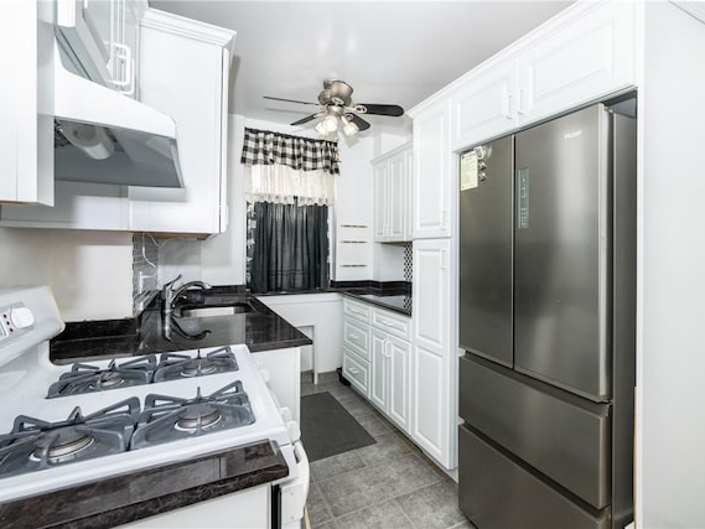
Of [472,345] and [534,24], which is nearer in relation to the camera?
[472,345]

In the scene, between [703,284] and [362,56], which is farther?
[362,56]

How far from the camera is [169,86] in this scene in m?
1.46

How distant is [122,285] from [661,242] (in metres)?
2.17

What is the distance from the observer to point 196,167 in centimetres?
153

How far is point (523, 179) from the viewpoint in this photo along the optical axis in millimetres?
1365

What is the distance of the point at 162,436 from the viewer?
76 centimetres

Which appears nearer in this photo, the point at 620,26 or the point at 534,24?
the point at 620,26

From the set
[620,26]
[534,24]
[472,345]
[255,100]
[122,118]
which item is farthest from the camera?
[255,100]

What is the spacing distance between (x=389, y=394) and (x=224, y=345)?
1.47 m

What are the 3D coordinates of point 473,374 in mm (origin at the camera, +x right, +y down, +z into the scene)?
(578, 524, 1632)

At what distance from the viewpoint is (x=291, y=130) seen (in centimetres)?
362

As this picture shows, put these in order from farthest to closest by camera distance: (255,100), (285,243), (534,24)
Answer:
(285,243)
(255,100)
(534,24)

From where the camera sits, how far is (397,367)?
245cm

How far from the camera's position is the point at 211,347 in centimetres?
148

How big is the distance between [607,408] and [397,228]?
234 centimetres

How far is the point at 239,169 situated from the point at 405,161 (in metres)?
1.60

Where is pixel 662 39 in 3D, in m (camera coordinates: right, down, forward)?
(1.02, -0.74, 1.11)

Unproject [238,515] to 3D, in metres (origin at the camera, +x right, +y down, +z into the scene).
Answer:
(-0.22, 0.49, 0.69)

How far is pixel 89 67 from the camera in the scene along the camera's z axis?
3.05 ft

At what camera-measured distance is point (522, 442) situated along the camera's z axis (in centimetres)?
137

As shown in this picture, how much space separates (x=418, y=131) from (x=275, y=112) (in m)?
1.69

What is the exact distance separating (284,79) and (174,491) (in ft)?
8.97
